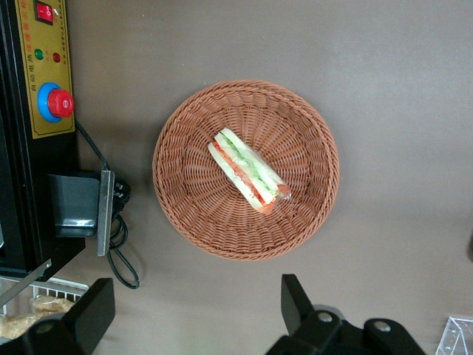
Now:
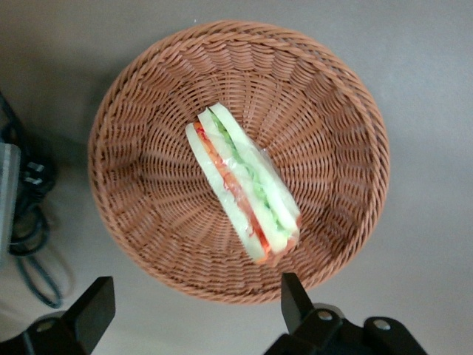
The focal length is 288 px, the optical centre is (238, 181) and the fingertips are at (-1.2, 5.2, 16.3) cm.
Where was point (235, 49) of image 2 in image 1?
[229, 95]
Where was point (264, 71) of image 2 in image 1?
[250, 104]
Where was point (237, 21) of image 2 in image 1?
[228, 81]
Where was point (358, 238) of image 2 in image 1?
[328, 198]
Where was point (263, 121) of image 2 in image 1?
[255, 134]
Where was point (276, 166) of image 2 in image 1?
[268, 161]
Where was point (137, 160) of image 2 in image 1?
[180, 172]
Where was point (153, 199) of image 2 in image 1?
[193, 197]
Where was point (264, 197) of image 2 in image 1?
[257, 175]
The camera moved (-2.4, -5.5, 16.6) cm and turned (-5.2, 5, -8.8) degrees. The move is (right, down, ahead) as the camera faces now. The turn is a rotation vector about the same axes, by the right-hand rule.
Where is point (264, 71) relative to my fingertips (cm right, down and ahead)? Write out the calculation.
In image 1: (250, 104)
Lens distortion: small
Corrected for the turn = (250, 104) rotated by (5.2, -5, 8.8) degrees = (239, 76)
Shift in x = 239 - 264 = -25 px
Pixels from centre = 239 - 238 = 1 px
Depth = (focal length * move right - pixels from centre * move ahead) / shift = (288 * (-2.4) - 1 * 16.6) / (-25) = (-691.2 - 16.6) / (-25) = -707.8 / (-25) = 28.3 cm
Right of the camera = (x - centre x) * depth / focal length = (264 - 238) * 28.3 / 288 = 2.6 cm
Down from the camera = (y - centre y) * depth / focal length = (71 - 181) * 28.3 / 288 = -10.8 cm
From the fingertips = (right, down, depth) - fingertips = (2.6, -10.8, 28.3) - (-1.2, 5.2, 16.3) = (3.8, -16.0, 12.0) cm
Would closing now pinch that exact spot? no
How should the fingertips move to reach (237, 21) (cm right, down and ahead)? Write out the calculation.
In image 1: (228, 81)
Lens distortion: small
Corrected for the turn = (228, 81) rotated by (5.2, -5, 8.8) degrees = (220, 48)
Shift in y = 48 - 21 = 27 px
Pixels from centre = 48 - 181 = -133 px
Depth = (focal length * move down - pixels from centre * move ahead) / shift = (288 * (-5.5) - (-133) * 16.6) / 27 = (-1584 - (-2207.8)) / 27 = 623.8 / 27 = 23.1 cm
Right of the camera = (x - centre x) * depth / focal length = (237 - 238) * 23.1 / 288 = -0.1 cm
Down from the camera = (y - centre y) * depth / focal length = (21 - 181) * 23.1 / 288 = -12.8 cm
From the fingertips = (right, down, depth) - fingertips = (-0.1, -12.8, 23.1) - (-1.2, 5.2, 16.3) = (1.1, -18.0, 6.8) cm
Would closing now pinch that exact spot? no
